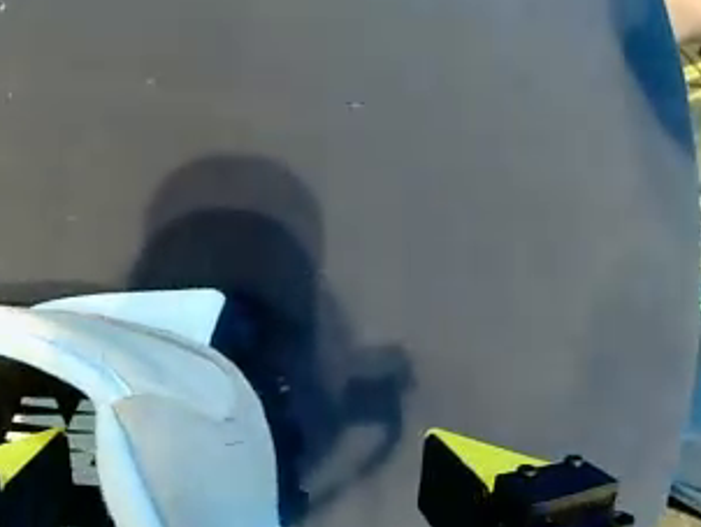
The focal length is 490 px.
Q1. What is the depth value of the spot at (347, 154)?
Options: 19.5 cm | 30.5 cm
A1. 19.5 cm

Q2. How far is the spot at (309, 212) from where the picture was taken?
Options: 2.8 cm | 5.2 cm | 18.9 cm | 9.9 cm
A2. 18.9 cm

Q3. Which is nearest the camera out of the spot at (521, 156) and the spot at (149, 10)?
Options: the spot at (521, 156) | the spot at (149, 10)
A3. the spot at (149, 10)

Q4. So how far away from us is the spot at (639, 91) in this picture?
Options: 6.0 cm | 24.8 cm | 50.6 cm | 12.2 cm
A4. 24.8 cm

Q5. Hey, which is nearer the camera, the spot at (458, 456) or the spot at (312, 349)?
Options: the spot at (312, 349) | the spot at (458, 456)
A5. the spot at (458, 456)

